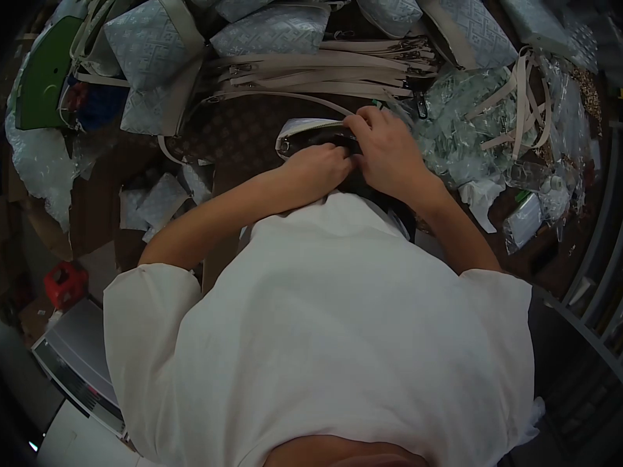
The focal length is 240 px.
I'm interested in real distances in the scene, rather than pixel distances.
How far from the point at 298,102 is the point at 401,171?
302mm

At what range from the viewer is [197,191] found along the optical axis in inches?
36.21

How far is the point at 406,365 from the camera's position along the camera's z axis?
0.442 feet

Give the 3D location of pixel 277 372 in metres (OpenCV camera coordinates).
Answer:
(-0.023, 0.089, 0.134)

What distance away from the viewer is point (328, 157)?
0.271 m

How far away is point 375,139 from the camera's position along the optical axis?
0.813 feet

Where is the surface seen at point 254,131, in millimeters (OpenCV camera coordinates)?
(-121, -213, 456)

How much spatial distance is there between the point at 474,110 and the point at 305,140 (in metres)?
0.381

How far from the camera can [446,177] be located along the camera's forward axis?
0.462m

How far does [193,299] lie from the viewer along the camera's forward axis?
0.205 meters

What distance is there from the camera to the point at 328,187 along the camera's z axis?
0.274m

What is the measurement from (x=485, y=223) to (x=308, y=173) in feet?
1.630

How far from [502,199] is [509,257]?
0.633 ft

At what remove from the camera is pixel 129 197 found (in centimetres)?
80.8

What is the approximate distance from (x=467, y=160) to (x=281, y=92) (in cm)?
41.4

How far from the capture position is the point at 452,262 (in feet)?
0.863

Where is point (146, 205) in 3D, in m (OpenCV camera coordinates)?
(-0.682, -0.116, 0.806)

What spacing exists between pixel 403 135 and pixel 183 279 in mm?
297
